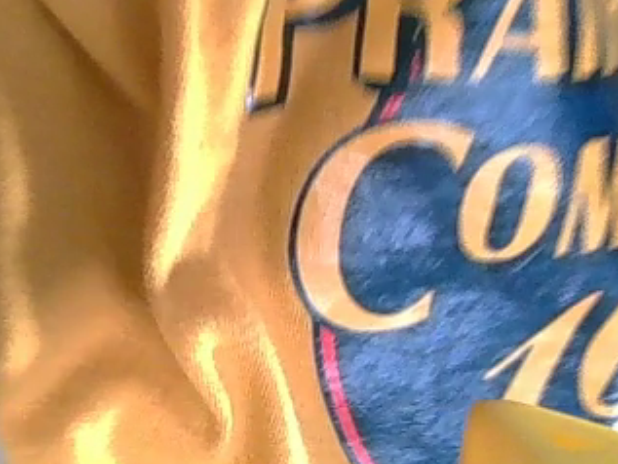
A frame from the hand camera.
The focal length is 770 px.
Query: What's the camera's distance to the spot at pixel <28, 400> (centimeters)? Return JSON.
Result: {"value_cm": 11.7}
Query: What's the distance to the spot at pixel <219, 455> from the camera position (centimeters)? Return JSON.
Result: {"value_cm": 14.0}
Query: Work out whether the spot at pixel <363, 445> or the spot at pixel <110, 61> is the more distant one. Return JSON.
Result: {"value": "spot at pixel <363, 445>"}
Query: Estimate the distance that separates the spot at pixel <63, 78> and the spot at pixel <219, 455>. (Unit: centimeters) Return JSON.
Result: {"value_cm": 7.3}
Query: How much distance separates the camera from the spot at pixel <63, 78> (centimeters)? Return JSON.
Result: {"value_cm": 10.6}
